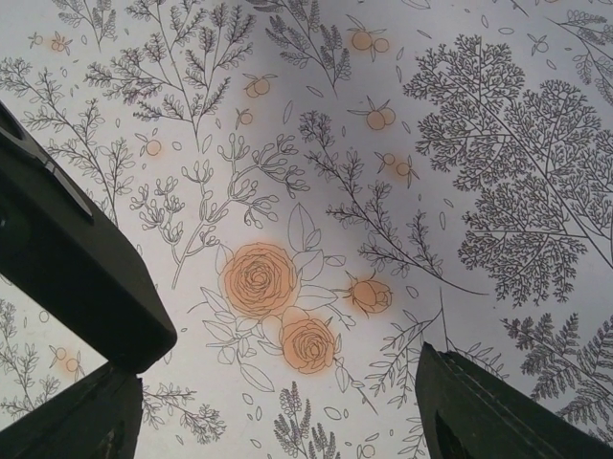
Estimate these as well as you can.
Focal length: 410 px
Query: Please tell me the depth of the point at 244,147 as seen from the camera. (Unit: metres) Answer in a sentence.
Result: The z-distance from the camera to the point at 244,147 is 0.224 metres.
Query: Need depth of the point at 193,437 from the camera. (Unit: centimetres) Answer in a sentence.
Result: In camera coordinates, the point at 193,437 has a depth of 20.1 centimetres.
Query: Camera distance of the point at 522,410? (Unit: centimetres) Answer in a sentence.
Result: The point at 522,410 is at a depth of 6.7 centimetres.
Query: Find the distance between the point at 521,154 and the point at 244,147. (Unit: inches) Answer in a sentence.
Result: The distance separating the point at 521,154 and the point at 244,147 is roughly 5.6 inches.
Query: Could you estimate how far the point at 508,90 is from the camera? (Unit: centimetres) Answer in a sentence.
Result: In this image, the depth of the point at 508,90 is roughly 22.0 centimetres.
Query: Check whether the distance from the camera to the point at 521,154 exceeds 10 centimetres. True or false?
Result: true
